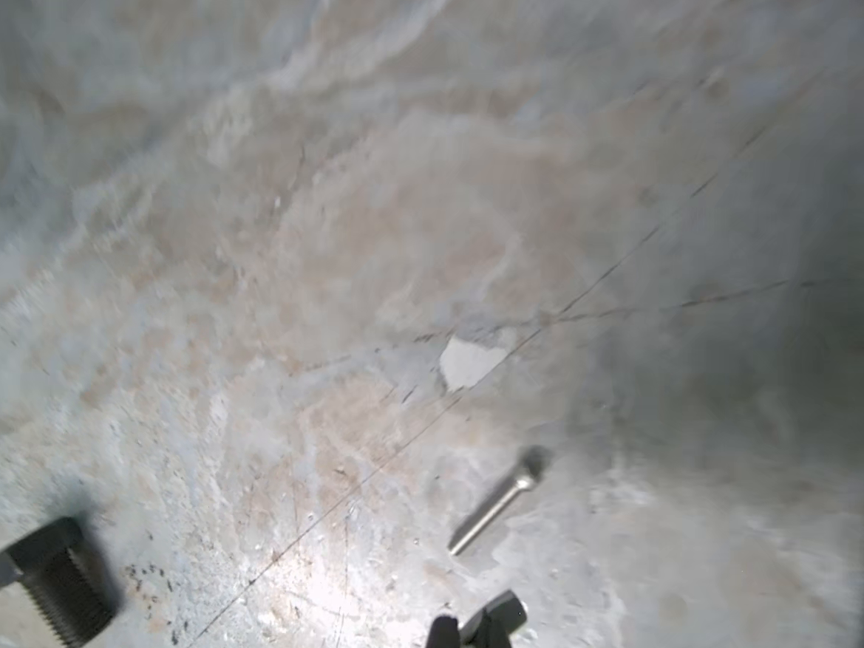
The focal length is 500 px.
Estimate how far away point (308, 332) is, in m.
0.16
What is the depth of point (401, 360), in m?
0.16
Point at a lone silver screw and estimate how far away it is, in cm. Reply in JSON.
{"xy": [497, 499], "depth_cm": 15.2}
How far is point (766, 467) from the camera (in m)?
0.14
